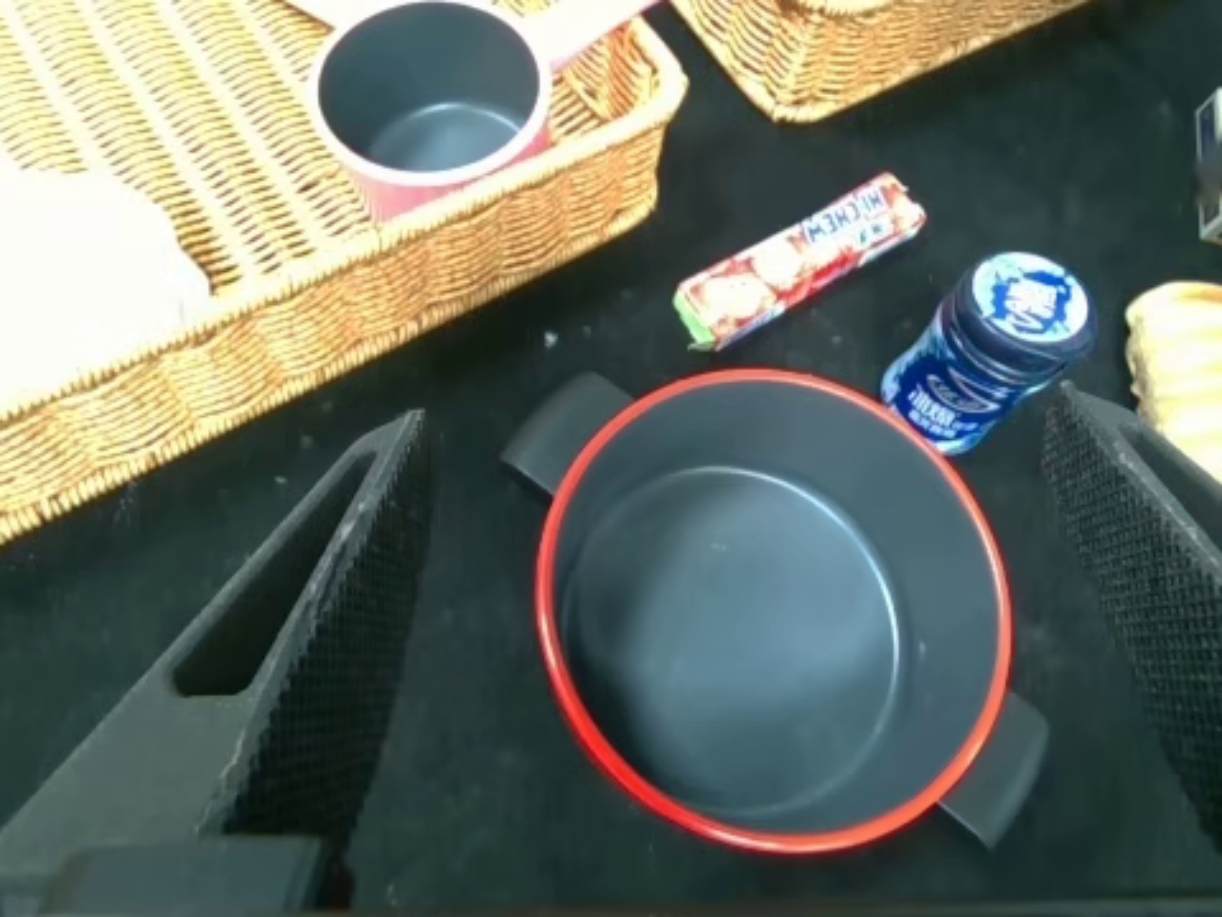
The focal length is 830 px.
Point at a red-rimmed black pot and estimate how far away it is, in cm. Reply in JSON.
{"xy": [777, 610], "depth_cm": 30.9}
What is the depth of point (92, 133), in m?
0.339
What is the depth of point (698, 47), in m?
0.423
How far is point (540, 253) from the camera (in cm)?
33.8
